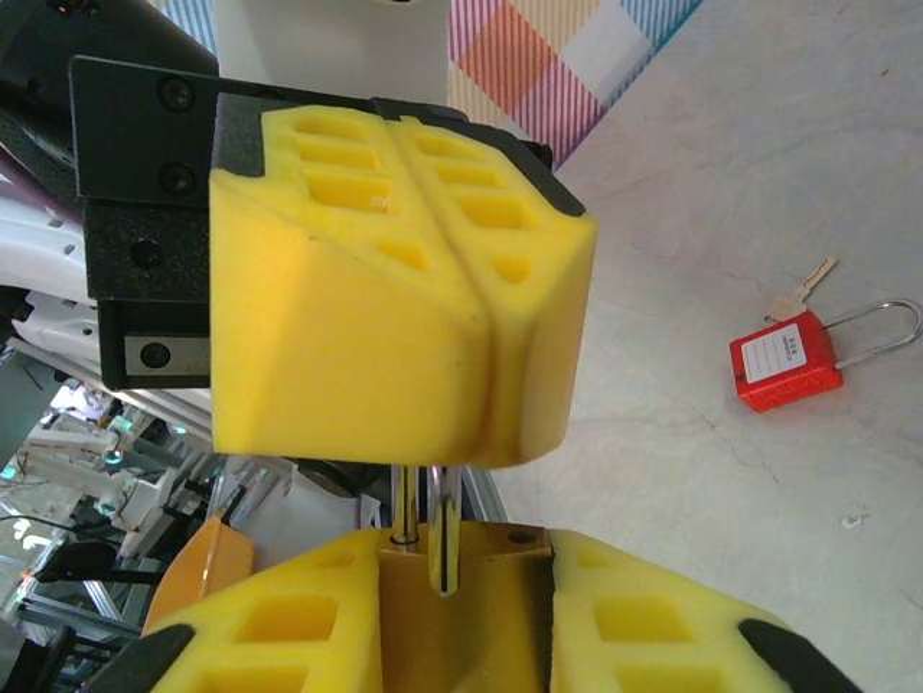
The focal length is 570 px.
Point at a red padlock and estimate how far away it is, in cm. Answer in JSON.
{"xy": [783, 364], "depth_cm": 28.8}
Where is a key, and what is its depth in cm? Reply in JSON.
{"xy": [786, 306], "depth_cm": 32.8}
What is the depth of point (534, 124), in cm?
69.4
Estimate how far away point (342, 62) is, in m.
0.126
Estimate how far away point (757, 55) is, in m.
0.485
